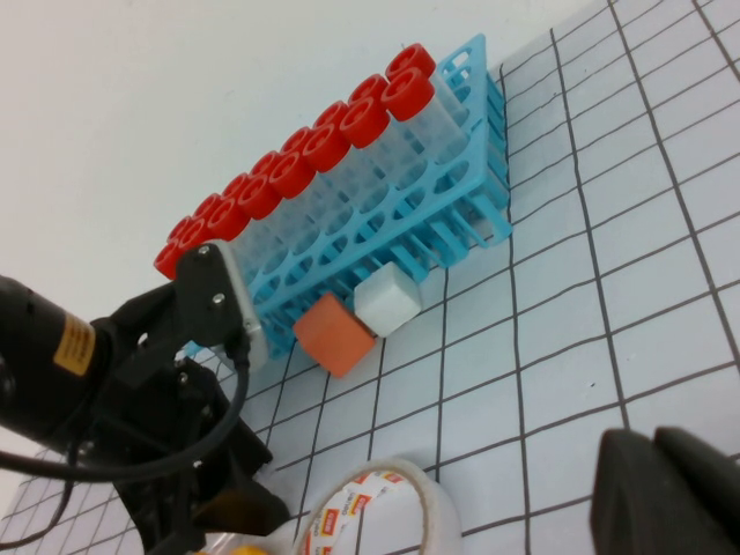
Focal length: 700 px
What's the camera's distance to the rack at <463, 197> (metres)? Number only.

0.412

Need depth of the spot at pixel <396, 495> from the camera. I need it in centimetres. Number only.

34.2

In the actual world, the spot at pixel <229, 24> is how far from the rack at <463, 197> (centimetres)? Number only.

31.6

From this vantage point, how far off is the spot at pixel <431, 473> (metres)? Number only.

0.341

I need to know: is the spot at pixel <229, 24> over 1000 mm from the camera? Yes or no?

no

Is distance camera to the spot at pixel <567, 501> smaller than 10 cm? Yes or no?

no

